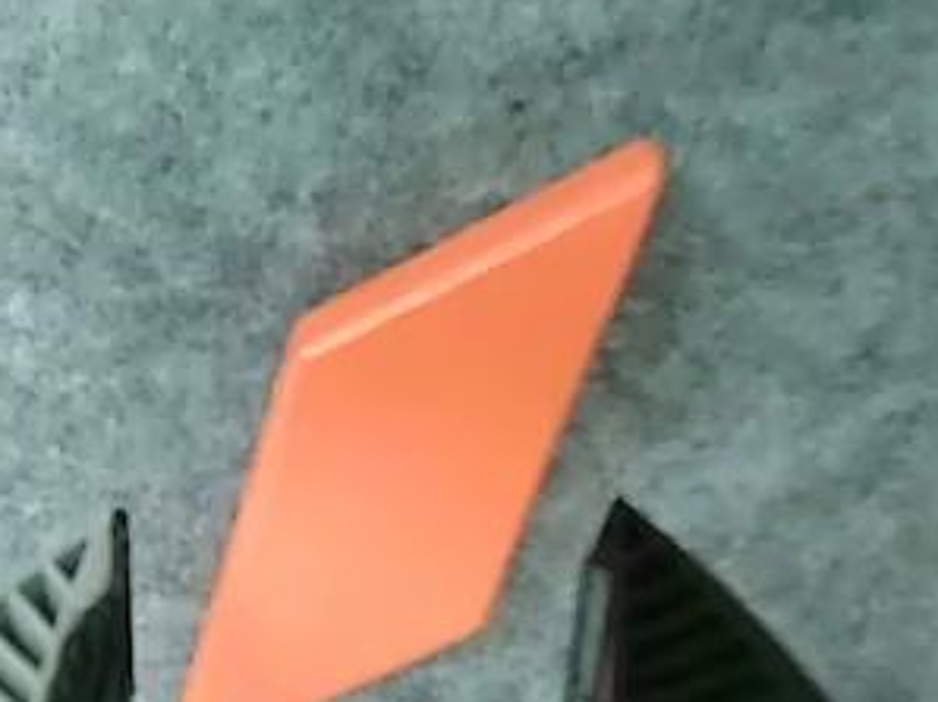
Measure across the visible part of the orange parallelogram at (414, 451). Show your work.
True size ≈ 2.5 cm
Edges: (273, 394), (529, 499)
Size in the image = √((529 - 273)² + (499 - 394)²) = 277 px
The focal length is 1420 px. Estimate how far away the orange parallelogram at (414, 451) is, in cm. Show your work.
Distance = focal length × true size / size in the image = 1420 × 2.5 / 277 = 12.8 cm
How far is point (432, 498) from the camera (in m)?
0.128
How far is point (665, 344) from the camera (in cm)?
13.3
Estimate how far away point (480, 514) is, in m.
0.128
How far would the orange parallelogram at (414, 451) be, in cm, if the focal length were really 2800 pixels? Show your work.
Distance = focal length × true size / size in the image = 2800 × 2.5 / 277 = 25.3 cm
